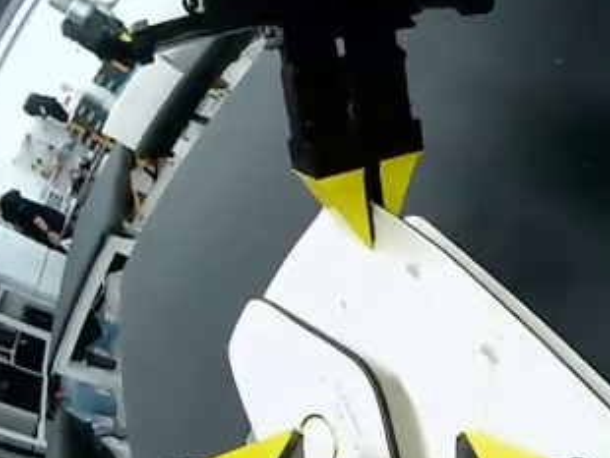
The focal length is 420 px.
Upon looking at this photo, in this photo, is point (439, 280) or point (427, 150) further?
point (427, 150)

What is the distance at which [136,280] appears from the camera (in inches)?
26.15

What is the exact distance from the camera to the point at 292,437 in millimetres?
110

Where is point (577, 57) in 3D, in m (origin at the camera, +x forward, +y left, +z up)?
(0.202, -0.160, 0.114)

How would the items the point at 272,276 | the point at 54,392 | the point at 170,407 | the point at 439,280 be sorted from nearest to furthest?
1. the point at 439,280
2. the point at 272,276
3. the point at 170,407
4. the point at 54,392

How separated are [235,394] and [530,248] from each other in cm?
24.1

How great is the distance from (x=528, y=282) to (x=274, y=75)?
503 millimetres

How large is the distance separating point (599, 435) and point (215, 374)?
1.013 ft

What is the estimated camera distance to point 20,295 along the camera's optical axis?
12.579 ft

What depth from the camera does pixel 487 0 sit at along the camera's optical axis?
0.162m

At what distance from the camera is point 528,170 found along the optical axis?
19.8 centimetres

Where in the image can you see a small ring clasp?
(317, 451)

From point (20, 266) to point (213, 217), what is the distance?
492.9 centimetres

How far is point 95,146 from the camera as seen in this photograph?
5.149m

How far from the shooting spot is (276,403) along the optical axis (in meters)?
0.193

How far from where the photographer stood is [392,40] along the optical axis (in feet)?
0.508

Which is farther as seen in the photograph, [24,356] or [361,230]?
[24,356]

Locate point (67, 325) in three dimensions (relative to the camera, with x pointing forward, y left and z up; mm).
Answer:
(1387, 926, -325)
